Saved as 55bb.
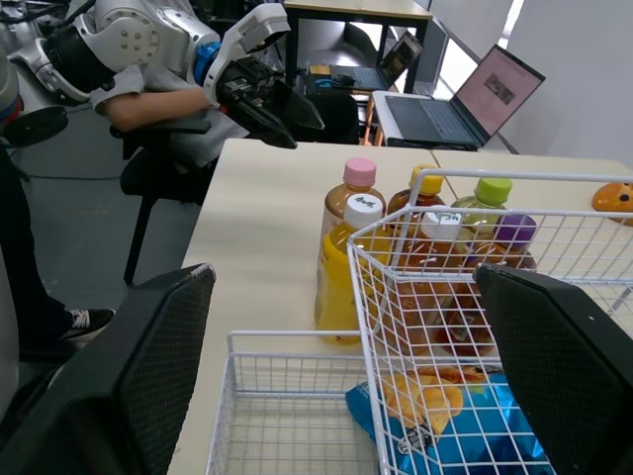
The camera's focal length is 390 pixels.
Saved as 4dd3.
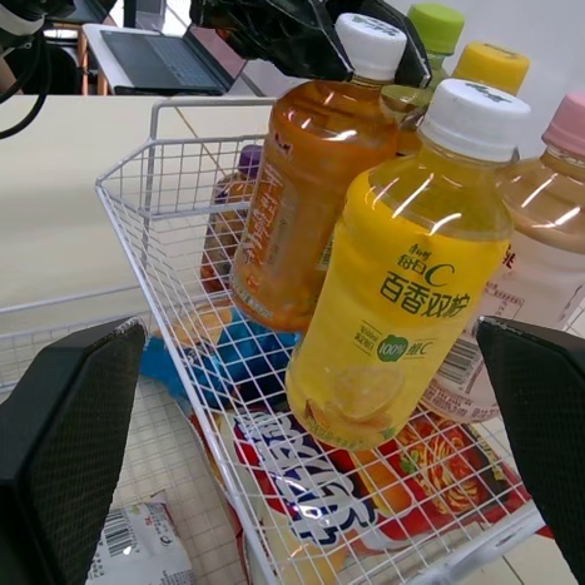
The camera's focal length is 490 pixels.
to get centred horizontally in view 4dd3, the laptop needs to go right.
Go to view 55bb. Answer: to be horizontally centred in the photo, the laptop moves left.
